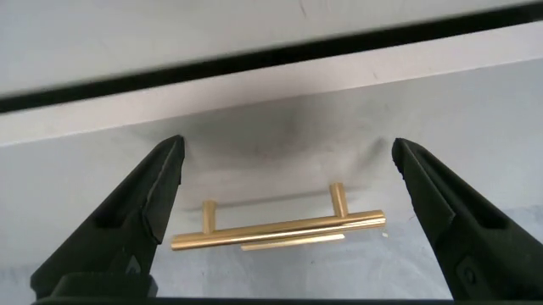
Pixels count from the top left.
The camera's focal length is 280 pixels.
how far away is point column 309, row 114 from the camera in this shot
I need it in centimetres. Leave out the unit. 14.5
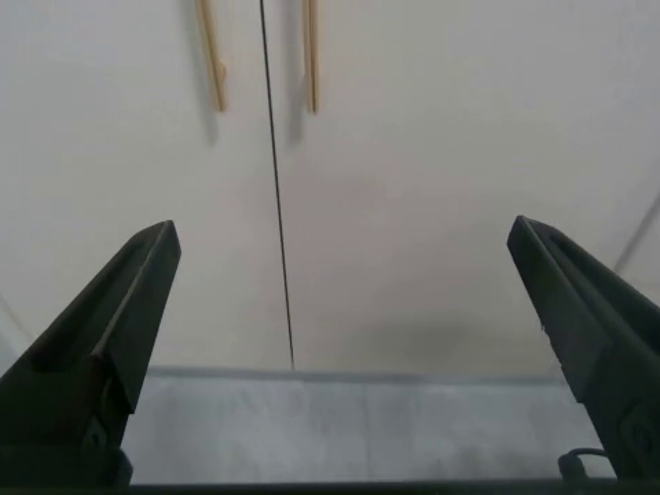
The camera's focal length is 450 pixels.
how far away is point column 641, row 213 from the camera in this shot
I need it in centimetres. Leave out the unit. 48.8
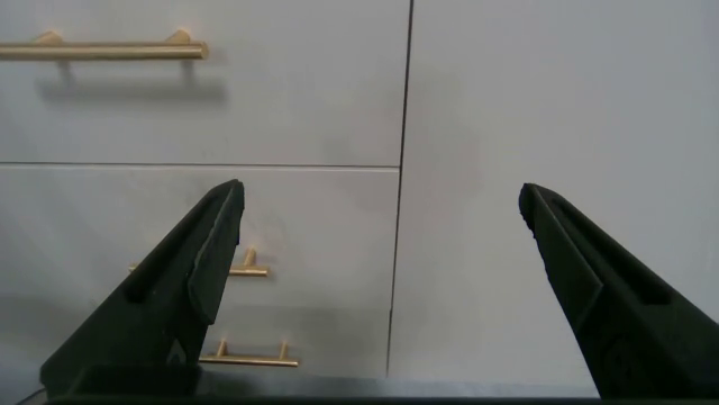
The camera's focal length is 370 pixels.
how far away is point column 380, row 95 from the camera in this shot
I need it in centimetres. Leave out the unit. 25.2
